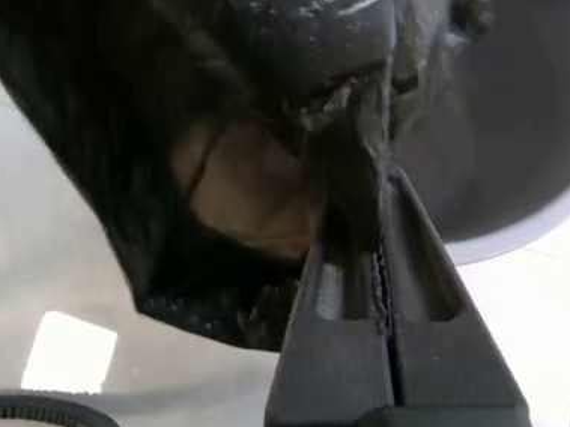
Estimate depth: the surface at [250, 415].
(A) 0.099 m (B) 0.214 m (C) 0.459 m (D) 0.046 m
C
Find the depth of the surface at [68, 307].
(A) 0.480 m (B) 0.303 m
A
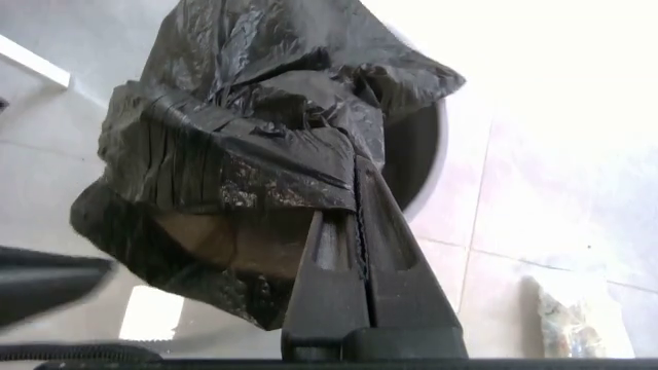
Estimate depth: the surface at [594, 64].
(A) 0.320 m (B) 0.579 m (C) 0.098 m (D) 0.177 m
B
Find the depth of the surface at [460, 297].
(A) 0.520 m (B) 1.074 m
A
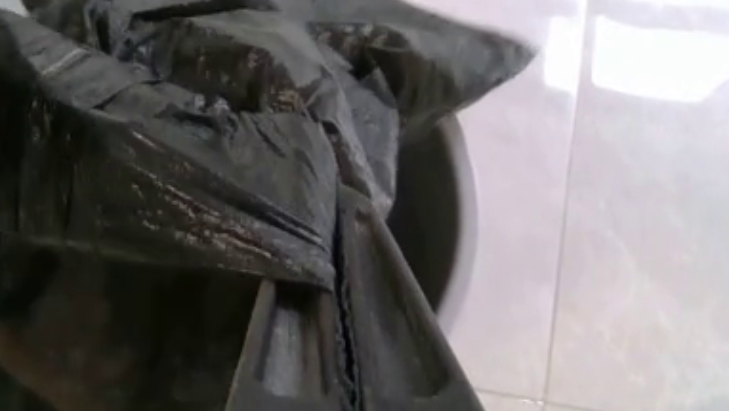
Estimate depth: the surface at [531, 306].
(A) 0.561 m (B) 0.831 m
A
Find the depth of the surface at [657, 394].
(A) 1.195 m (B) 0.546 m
B
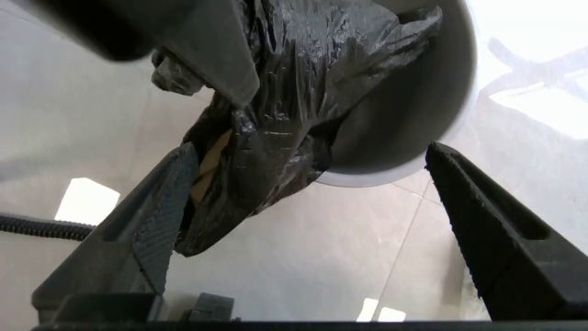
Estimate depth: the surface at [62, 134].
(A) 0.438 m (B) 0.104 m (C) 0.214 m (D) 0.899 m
A
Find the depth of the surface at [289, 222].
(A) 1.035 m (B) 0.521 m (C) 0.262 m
B
